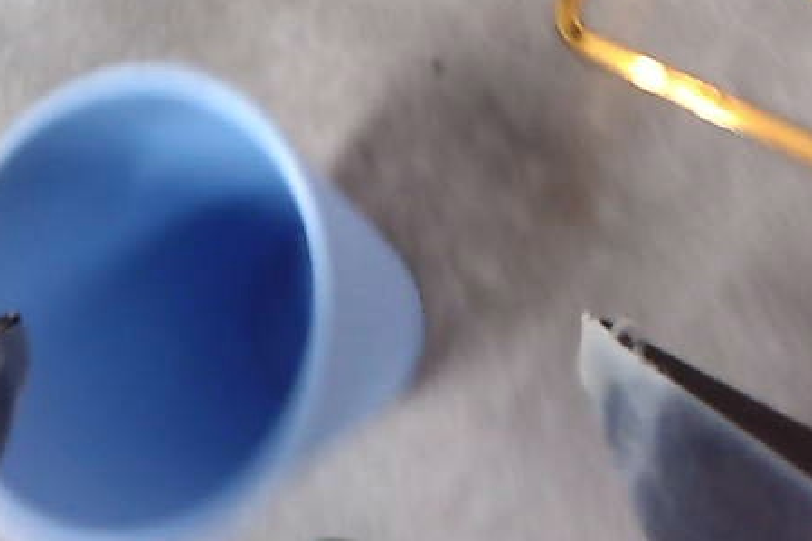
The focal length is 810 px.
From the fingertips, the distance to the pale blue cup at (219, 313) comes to 111 mm.
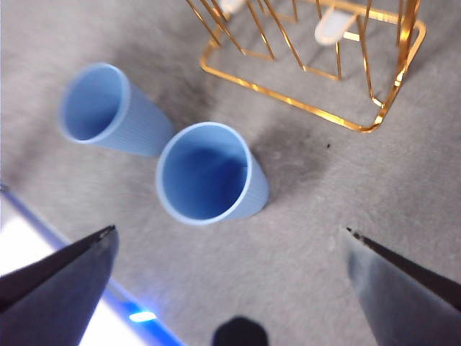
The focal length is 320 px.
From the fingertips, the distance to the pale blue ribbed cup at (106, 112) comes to 307 mm.
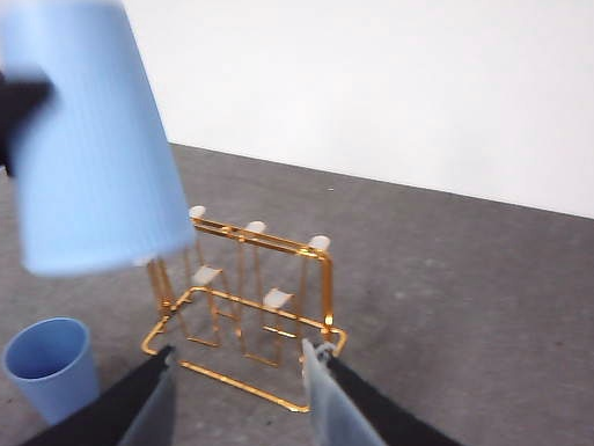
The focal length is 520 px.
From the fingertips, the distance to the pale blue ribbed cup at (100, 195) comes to 163 mm.
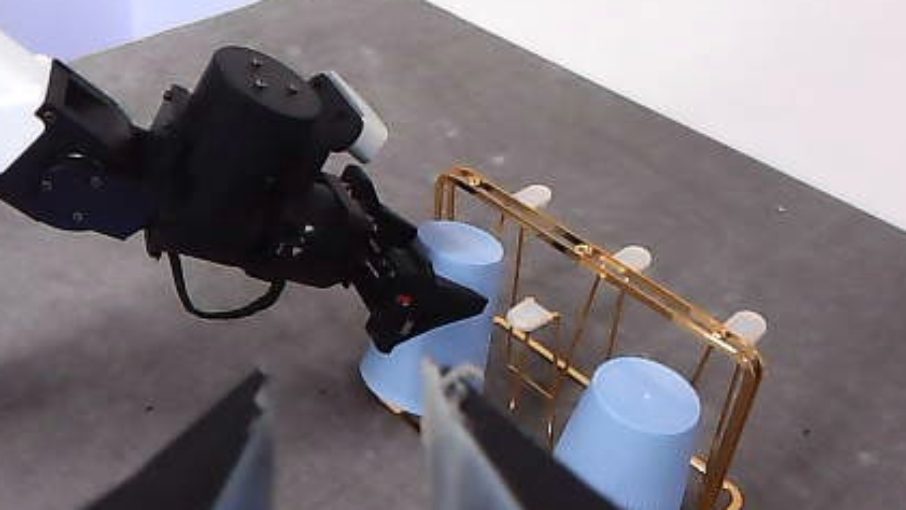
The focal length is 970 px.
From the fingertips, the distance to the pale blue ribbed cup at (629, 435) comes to 394 mm.
